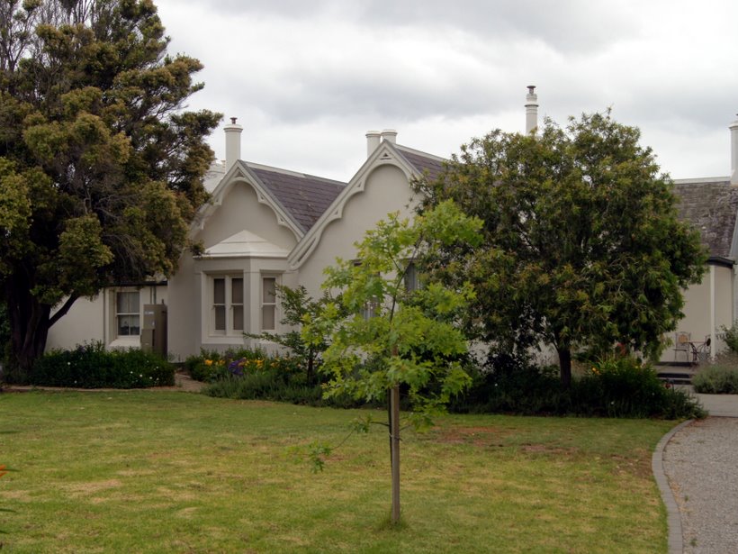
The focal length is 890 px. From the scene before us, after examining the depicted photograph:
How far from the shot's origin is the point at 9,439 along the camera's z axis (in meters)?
12.7

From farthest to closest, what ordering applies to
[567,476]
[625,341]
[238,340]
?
[238,340], [625,341], [567,476]

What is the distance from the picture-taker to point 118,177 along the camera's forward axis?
1938 centimetres

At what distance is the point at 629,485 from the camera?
9937mm

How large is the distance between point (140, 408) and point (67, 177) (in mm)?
5534

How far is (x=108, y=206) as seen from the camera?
19.6 meters

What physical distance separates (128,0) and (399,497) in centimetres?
1616

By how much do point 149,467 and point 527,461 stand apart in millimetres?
4739

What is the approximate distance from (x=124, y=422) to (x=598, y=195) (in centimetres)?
889

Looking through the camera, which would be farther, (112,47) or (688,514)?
(112,47)

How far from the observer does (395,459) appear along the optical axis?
775cm

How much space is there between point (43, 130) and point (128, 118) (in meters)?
2.66

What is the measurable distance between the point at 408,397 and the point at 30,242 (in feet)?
27.5

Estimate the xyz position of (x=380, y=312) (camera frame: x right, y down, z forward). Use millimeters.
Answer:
(106, 327, 8252)

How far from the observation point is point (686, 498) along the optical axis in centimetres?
926

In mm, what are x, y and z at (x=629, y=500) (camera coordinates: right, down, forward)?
(2714, 2326, 9133)

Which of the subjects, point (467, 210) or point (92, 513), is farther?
point (467, 210)

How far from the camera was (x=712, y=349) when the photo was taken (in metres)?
23.5

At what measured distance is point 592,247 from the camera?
15.6 meters

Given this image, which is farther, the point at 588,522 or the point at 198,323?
the point at 198,323

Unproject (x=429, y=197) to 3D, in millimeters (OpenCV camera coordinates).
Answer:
(1191, -1551, 17312)

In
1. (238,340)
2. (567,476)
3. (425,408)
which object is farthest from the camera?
(238,340)

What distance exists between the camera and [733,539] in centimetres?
762
